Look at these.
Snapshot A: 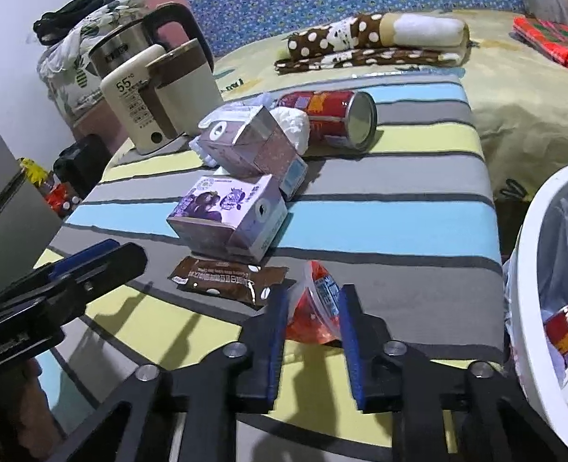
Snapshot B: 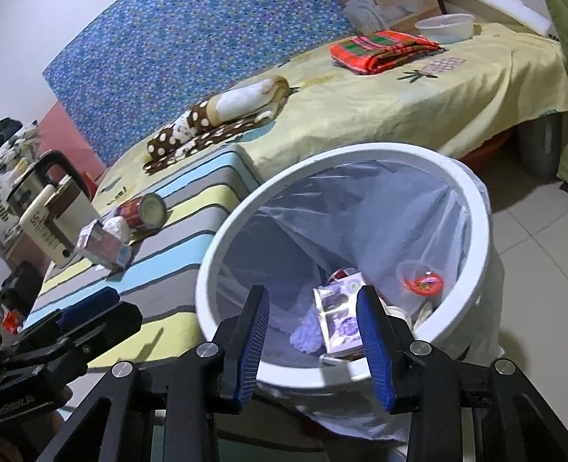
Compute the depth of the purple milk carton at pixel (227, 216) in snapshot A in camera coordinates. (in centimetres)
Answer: It's 17.4cm away.
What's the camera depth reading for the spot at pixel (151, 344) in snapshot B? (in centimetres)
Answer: I'd say 22.6cm.
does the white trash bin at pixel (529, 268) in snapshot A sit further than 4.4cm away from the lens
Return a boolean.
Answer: true
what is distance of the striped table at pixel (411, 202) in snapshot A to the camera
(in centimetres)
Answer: Estimated at 17.7cm.
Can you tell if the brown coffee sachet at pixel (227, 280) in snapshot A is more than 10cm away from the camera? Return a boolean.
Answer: true
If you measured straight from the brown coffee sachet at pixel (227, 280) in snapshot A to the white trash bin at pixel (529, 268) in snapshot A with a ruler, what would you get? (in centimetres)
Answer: 17.3cm or so.
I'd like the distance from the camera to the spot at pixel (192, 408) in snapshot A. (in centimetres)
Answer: The depth is 5.7cm.
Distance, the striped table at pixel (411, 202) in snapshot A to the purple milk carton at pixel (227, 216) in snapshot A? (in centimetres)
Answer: Looks like 11.8cm.
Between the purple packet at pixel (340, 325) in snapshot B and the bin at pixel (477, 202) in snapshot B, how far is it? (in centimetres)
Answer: It's about 15.6cm.
